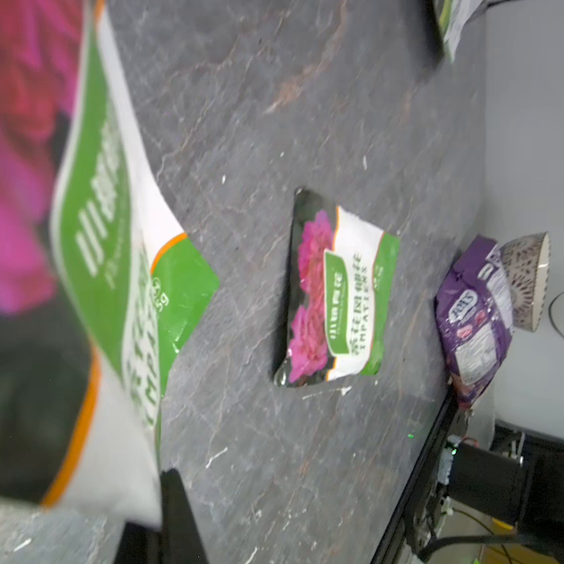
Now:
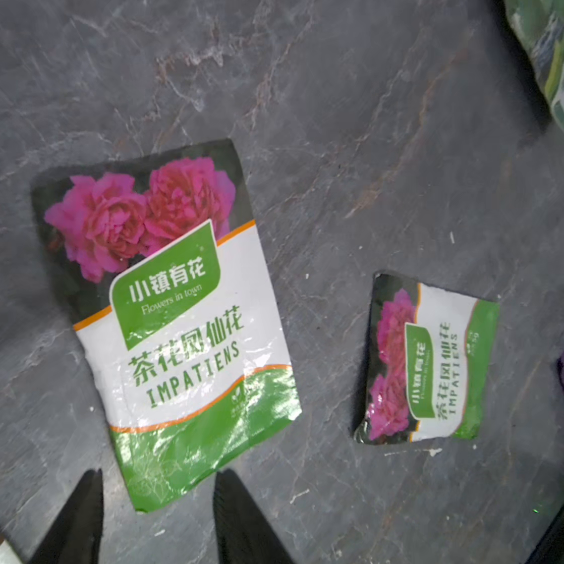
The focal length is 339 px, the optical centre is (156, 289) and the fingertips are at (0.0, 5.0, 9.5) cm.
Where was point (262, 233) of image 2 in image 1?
[165, 105]
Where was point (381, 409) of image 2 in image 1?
[303, 346]
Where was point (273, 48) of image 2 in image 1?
out of view
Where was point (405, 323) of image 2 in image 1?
[324, 249]
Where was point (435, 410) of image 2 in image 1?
[349, 346]
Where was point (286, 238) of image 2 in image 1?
[197, 122]
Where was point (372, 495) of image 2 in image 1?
[291, 444]
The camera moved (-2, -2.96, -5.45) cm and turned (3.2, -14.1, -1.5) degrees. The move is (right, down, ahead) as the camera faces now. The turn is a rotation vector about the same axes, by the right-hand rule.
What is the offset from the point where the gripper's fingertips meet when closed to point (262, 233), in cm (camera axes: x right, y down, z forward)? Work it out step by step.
Same point in image 1: (165, 105)
Lens distortion: small
Corrected for the turn = (165, 105) rotated by (-3.2, 14.1, 1.5) degrees = (254, 124)
Parallax in y = 124 - 233 = -109 px
Pixels from centre = 124 - 289 = -165 px
Depth = (focal length * move down - pixels from centre * move ahead) / parallax = (339 * (-2.96) - (-165) * (-5.45)) / (-109) = (-1003.44 - 899.25) / (-109) = -1902.69 / (-109) = 17.5 cm
Right of the camera ≈ 5.4 cm
Down from the camera ≈ -2.7 cm
From the fingertips = (right, down, depth) - fingertips = (5.4, -2.7, 17.5) - (0.0, 5.0, 9.5) = (5.4, -7.7, 8.0) cm
Would the fingertips close on that exact spot? no
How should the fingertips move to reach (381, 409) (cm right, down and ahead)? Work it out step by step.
Same point in image 1: (303, 346)
Lens distortion: small
Corrected for the turn = (303, 346) rotated by (-3.2, 14.1, 1.5) degrees = (417, 382)
Parallax in x = 417 - 381 = 36 px
Pixels from centre = 417 - 156 = 261 px
Depth = (focal length * move right - pixels from centre * move ahead) / parallax = (339 * (-2) - 261 * (-5.45)) / 36 = (-678 - (-1422.45)) / 36 = 744.45 / 36 = 20.7 cm
Right of the camera ≈ 13.8 cm
Down from the camera ≈ 6.8 cm
From the fingertips = (right, down, depth) - fingertips = (13.8, 6.8, 20.7) - (0.0, 5.0, 9.5) = (13.8, 1.8, 11.2) cm
Would the fingertips close on that exact spot? no
